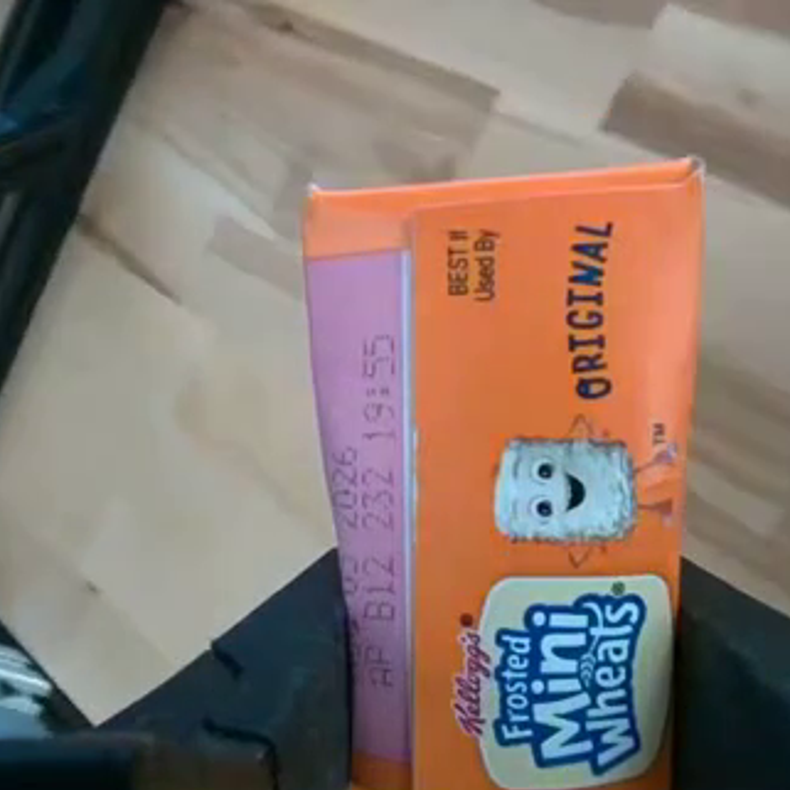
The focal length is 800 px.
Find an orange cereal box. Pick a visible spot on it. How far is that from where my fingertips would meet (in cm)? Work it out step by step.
Where the fingertips would meet: pixel (504, 578), depth ≈ 10.9 cm
Orange cereal box: pixel (513, 468), depth ≈ 8.3 cm
Forward = object depth − fingertip depth = 8.3 − 10.9 = -2.6 cm
Right of the fingertips ≈ -0.2 cm
Down from the fingertips ≈ -1.6 cm
Distance = √(forward² + right² + down²) = √((-2.6)² + (-0.2)² + (-1.6)²) = 3.1 cm
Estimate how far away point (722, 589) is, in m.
0.090
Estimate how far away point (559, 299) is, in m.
0.080
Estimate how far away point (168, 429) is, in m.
0.347
